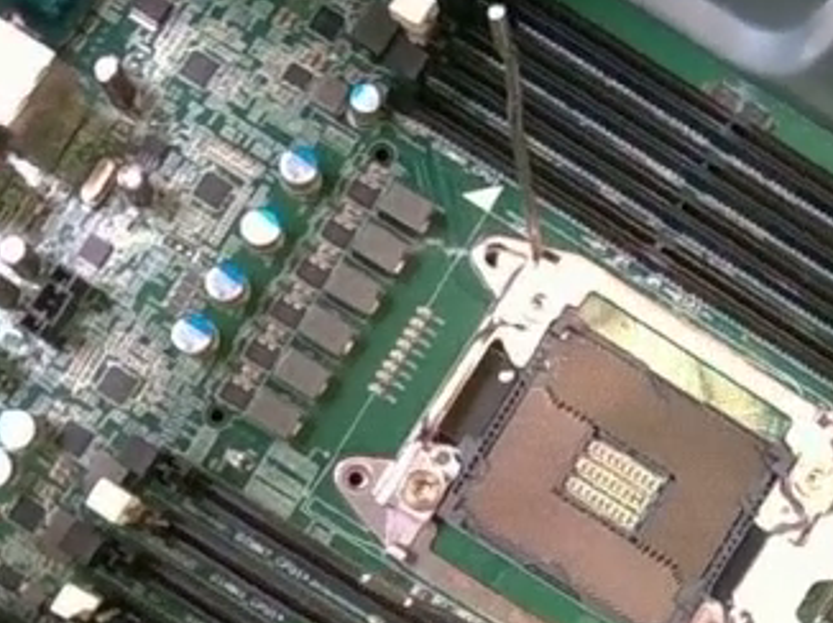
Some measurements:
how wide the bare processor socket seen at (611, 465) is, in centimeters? ~5.8 cm
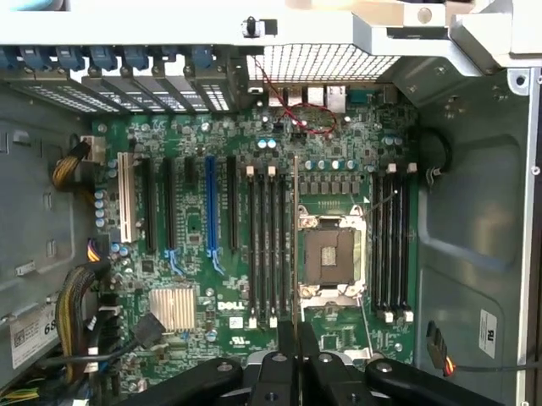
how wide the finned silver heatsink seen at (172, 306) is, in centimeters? ~4.4 cm
